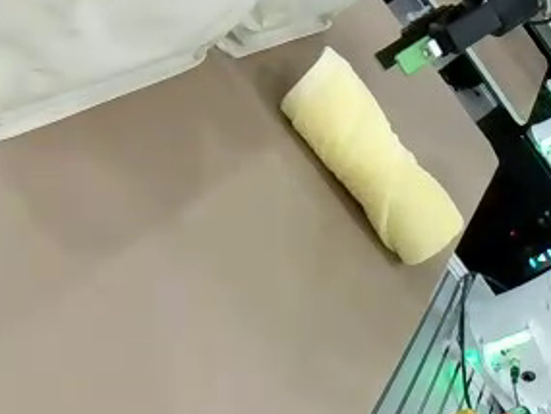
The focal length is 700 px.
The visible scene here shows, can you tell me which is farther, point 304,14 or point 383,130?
point 304,14

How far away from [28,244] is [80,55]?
0.114 metres

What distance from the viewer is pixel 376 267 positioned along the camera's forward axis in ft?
2.150

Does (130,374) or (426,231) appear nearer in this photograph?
(130,374)

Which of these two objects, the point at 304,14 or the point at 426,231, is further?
the point at 304,14

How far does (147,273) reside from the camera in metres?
0.446

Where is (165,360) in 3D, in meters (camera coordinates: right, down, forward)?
(-0.068, 0.092, 0.415)

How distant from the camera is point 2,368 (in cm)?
33.6

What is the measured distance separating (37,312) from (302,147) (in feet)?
1.187

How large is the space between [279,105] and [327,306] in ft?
0.738

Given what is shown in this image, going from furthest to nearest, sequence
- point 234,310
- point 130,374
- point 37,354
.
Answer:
point 234,310, point 130,374, point 37,354

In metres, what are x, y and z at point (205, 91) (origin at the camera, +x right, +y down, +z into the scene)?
(-0.061, -0.101, 0.609)

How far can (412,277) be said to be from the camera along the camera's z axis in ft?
2.278

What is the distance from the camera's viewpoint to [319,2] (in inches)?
28.65

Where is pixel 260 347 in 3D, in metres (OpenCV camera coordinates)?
(-0.011, 0.097, 0.482)

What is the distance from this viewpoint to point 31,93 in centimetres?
40.0

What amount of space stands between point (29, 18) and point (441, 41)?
1.326 feet

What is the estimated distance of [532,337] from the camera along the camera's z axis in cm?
97.6

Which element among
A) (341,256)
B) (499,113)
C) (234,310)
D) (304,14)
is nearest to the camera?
(234,310)

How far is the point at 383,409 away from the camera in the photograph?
780 millimetres

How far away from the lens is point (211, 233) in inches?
20.19

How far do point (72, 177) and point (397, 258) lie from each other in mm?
363

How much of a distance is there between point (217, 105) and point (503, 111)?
1483 mm
